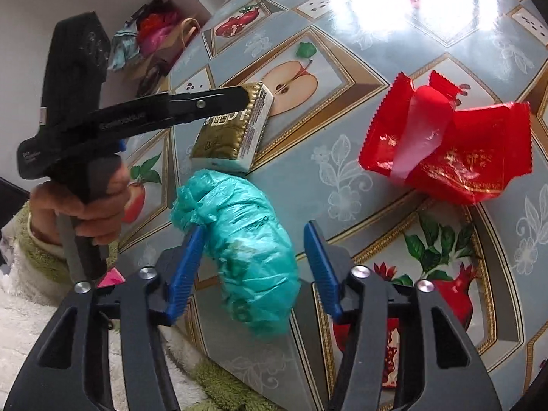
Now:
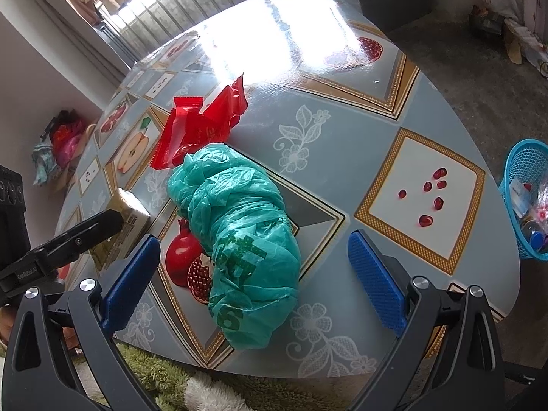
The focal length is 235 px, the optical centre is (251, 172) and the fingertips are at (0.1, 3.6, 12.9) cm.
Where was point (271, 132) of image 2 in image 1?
[518, 203]
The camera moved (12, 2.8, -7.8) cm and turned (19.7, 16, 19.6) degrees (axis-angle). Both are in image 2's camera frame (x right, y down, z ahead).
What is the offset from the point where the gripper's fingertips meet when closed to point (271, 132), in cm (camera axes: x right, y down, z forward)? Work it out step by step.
In image 1: (518, 203)
Lens distortion: too large to triangulate
Depth ≈ 18.3 cm
Right of the camera = (x - centre x) * depth / focal length = (271 - 251) * 18.3 / 235 = 1.6 cm
Down from the camera = (y - centre y) * depth / focal length = (132 - 172) * 18.3 / 235 = -3.1 cm
Offset = (right, down, depth) - fingertips = (1.6, -3.1, 18.3) - (0.1, 3.6, 12.9) = (1.5, -6.7, 5.4) cm
Would closing now pinch that exact spot? no
